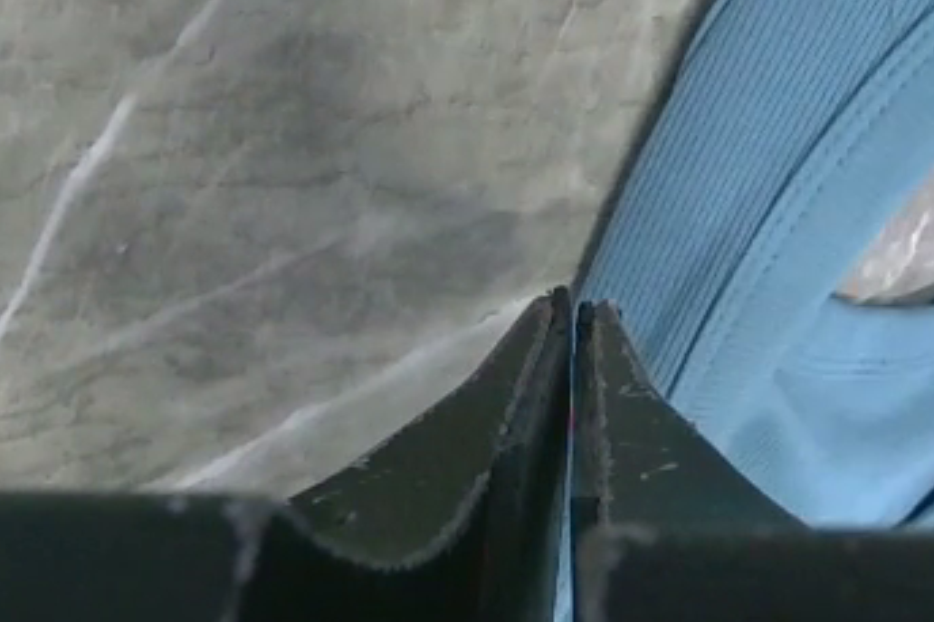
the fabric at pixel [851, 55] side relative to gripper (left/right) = right
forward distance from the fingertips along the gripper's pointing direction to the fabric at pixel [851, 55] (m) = 0.050
